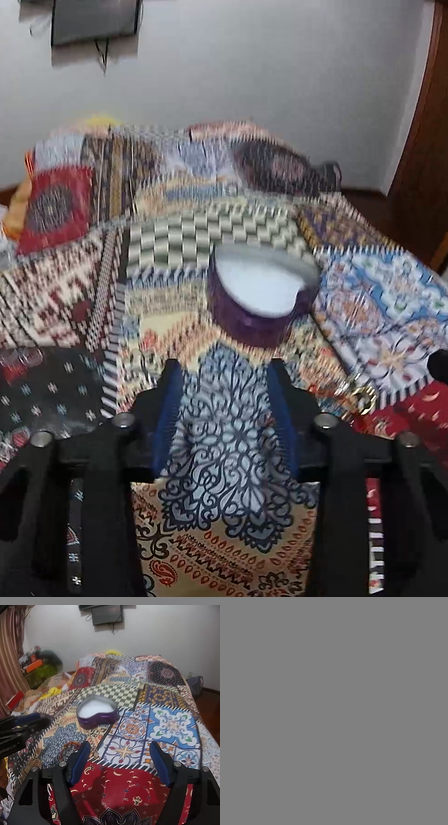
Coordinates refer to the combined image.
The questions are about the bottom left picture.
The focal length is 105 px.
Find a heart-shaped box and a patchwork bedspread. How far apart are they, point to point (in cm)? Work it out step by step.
Heart-shaped box: pixel (97, 715), depth ≈ 22.8 cm
Patchwork bedspread: pixel (171, 723), depth ≈ 24.0 cm
Gap across the image ≈ 18.2 cm
Depth gap = 24.0 - 22.8 = 1.2 cm
Straight-line distance = √(gap across the image² + depth gap²) = √(18.2² + 1.2²) = 18.2 cm
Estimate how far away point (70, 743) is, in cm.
20.3
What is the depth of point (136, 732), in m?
0.231
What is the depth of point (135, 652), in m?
1.254
